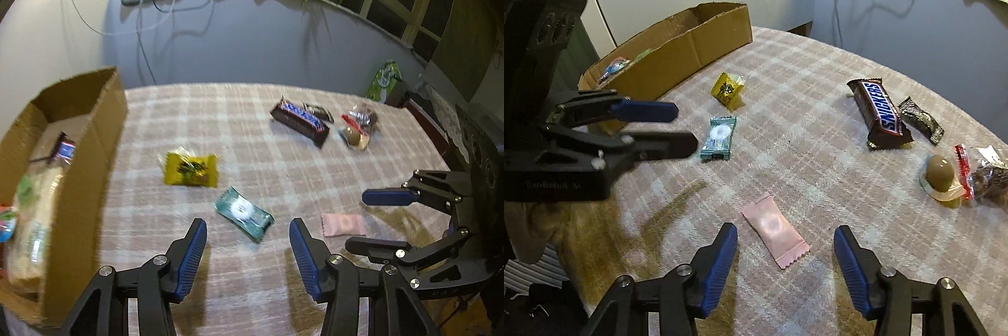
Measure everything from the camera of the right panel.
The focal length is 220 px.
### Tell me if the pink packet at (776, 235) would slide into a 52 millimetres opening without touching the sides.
yes

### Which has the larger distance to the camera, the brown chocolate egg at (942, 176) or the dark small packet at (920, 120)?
the dark small packet

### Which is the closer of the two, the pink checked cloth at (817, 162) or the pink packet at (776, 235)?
the pink packet

